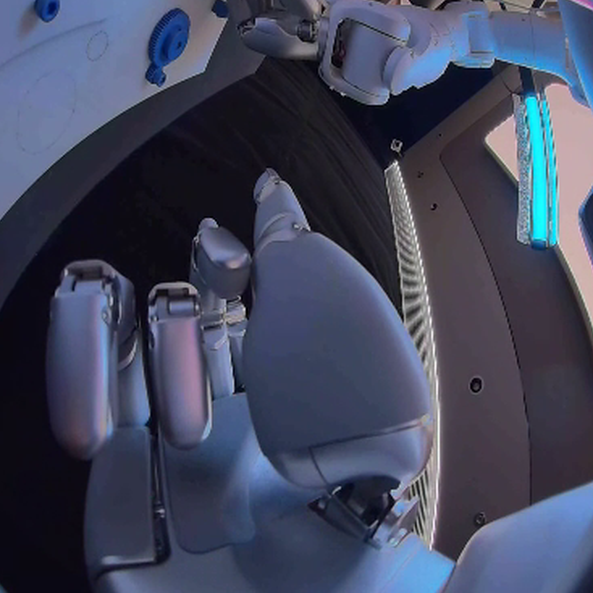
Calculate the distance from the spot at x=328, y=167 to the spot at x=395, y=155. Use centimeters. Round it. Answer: About 161cm.
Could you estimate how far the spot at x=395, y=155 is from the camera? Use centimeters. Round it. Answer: Its depth is about 241cm.
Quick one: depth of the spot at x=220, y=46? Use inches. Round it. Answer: 11in from the camera.
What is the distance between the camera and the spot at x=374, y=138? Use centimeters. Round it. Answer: The spot at x=374, y=138 sits about 232cm away.
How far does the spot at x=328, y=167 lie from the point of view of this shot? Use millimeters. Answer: About 1408mm.
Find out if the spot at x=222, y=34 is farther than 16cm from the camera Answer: yes
